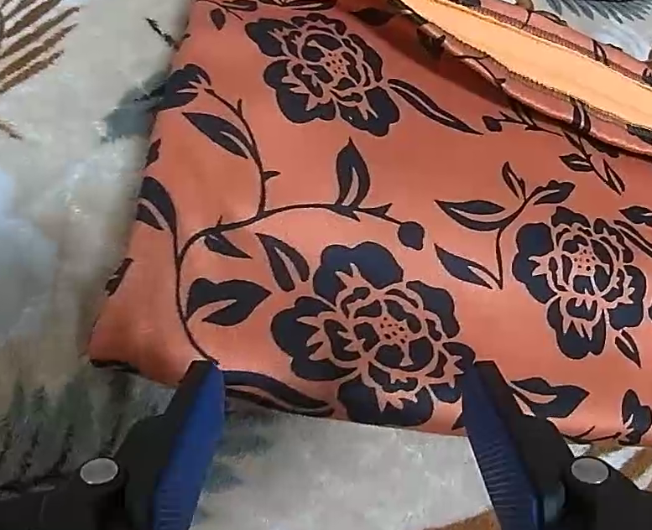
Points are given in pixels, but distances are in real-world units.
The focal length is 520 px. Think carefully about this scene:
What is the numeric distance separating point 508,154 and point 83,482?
0.743 ft

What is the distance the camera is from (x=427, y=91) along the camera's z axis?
0.243 m

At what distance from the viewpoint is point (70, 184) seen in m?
0.194

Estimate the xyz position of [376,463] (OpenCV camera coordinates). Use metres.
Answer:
(0.019, 0.075, 0.184)

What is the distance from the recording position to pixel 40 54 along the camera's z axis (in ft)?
0.732

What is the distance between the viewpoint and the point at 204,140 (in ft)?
0.617

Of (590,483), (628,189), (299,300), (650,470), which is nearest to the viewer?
(590,483)

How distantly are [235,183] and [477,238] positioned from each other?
0.101m

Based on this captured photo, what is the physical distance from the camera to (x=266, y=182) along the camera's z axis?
0.194m

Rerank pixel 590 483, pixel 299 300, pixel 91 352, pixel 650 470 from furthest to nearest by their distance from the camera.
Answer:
pixel 650 470, pixel 299 300, pixel 91 352, pixel 590 483

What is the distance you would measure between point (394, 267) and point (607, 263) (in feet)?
0.354

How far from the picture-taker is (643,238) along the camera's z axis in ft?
0.756

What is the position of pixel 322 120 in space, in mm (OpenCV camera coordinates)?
(-2, -62, 214)

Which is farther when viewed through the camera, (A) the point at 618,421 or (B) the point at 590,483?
(A) the point at 618,421

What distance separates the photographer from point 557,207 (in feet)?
0.745

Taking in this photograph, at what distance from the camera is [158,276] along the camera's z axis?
163 millimetres

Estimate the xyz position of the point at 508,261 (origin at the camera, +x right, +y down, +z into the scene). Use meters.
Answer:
(0.076, -0.001, 0.207)

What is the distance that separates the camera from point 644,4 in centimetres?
41.7

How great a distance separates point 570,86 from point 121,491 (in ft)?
0.985

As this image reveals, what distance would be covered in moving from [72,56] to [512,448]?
0.845 ft

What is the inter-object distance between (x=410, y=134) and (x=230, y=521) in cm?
17.8

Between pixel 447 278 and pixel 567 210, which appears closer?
pixel 447 278

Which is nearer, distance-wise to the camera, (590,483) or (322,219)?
(590,483)
